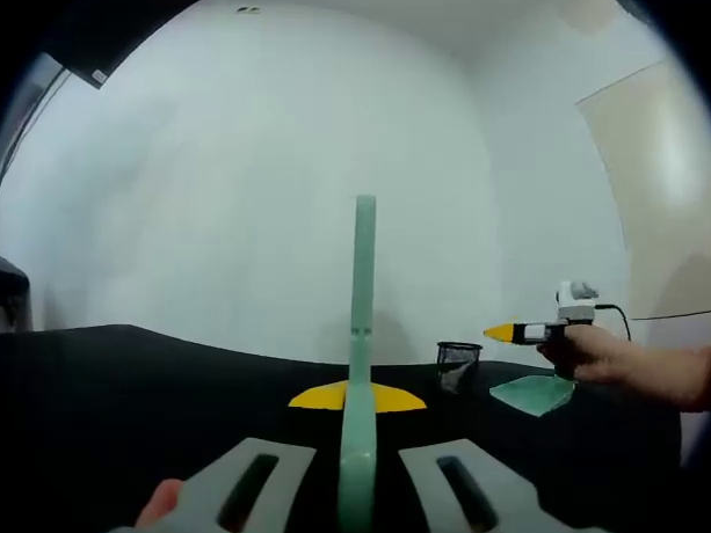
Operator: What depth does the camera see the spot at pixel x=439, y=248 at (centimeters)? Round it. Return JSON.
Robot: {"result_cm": 74}
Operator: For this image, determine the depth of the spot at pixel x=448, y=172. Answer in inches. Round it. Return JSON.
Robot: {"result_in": 32}
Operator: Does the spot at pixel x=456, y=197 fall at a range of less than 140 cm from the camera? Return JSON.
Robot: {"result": true}
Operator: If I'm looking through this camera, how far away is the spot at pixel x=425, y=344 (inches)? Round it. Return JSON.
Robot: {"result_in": 27}
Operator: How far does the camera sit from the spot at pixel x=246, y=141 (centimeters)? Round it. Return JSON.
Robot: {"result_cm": 58}
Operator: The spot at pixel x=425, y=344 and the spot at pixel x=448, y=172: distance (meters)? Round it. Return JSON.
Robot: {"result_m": 0.60}
